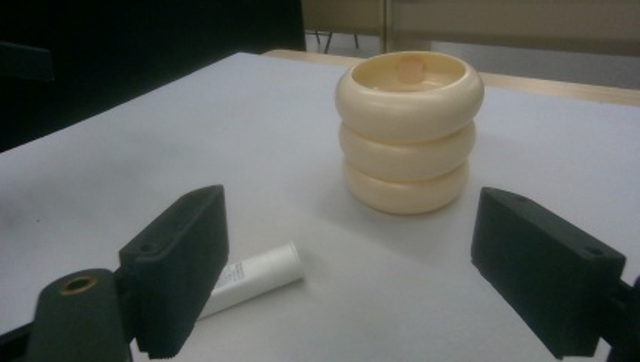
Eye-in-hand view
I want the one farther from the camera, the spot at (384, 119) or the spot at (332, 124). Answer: spot at (332, 124)
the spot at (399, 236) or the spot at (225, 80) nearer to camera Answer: spot at (399, 236)
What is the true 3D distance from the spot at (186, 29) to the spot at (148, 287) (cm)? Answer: 84.8
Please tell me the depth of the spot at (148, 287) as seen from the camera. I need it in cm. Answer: 6.2
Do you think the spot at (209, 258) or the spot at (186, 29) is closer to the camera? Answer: spot at (209, 258)
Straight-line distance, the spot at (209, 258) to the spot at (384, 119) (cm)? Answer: 15.9
